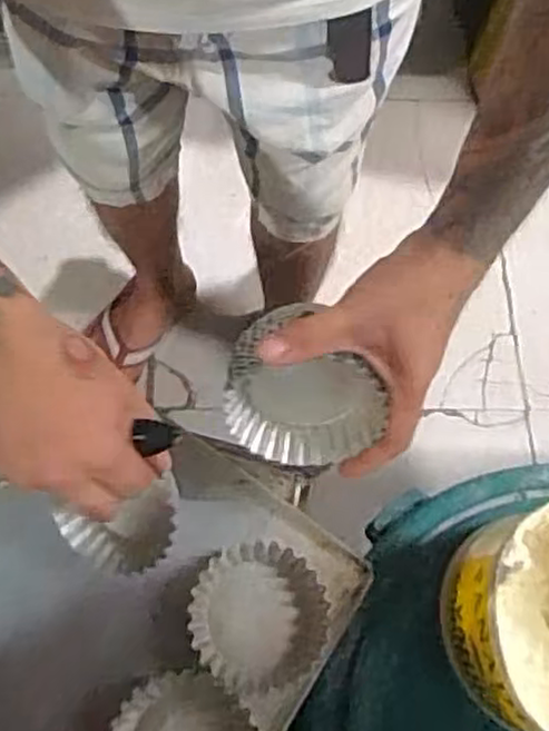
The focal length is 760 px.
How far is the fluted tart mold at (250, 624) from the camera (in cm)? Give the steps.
Endpoints: (258, 541), (258, 689)
Actual span ≈ 10.7 cm
Span in pixels = 689 - 541 = 148 px
Depth = focal length * actual span / span in pixels = 760 * 10.7 / 148 = 54.9 cm
